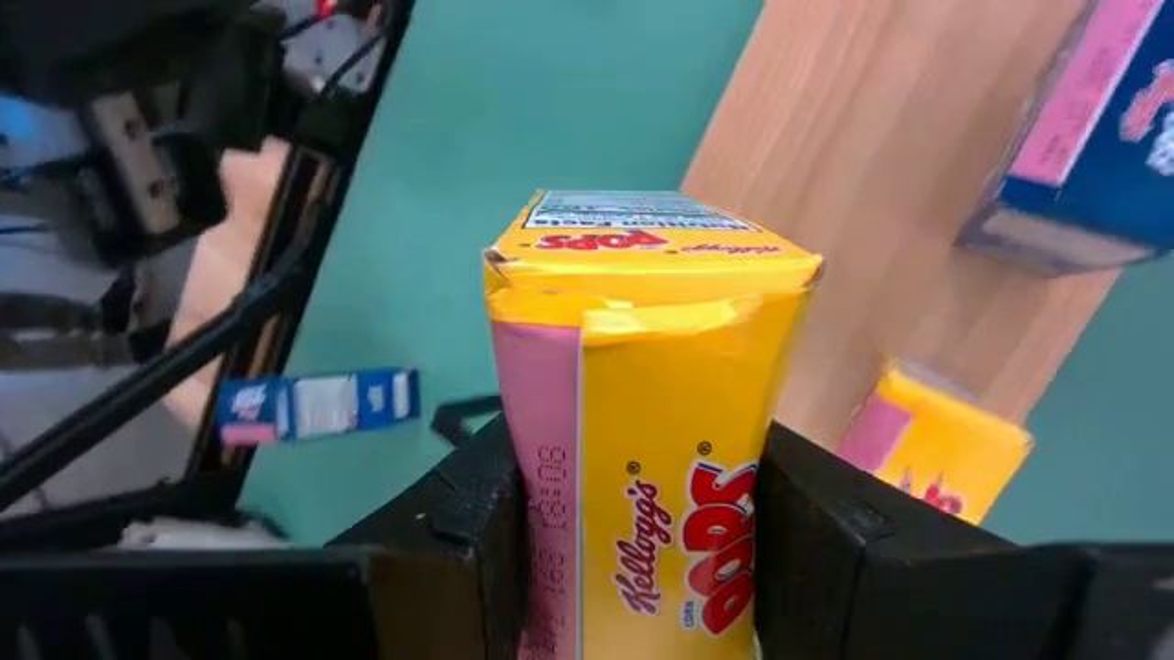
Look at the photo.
1. The yellow cereal box seen at (930, 442) would fall on which page of a book spread, left or right, if the image is printed mirrored?
Left
2. Hit the yellow cereal box seen at (930, 442) sideways toward the farthest side edge of the frame. Which way is that, left or right?
Left
